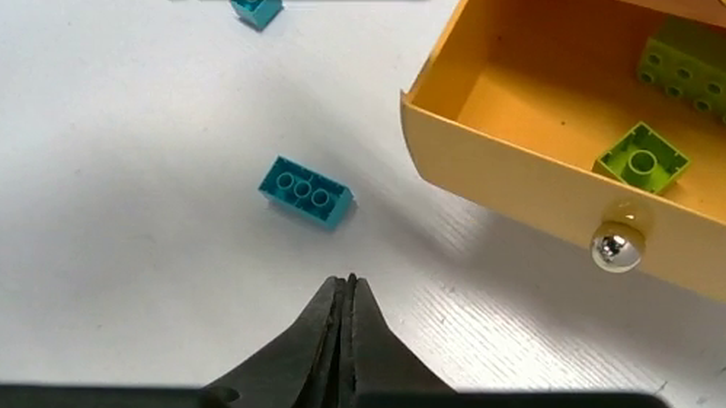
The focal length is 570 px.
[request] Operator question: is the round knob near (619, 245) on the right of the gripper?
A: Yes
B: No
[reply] A
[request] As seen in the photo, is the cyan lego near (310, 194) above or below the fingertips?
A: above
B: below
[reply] A
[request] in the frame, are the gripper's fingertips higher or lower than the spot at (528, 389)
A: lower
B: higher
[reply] B
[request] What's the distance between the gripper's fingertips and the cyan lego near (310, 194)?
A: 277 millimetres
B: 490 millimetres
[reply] A
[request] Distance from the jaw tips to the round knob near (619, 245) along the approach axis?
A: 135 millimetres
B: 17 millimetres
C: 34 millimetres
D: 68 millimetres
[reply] D
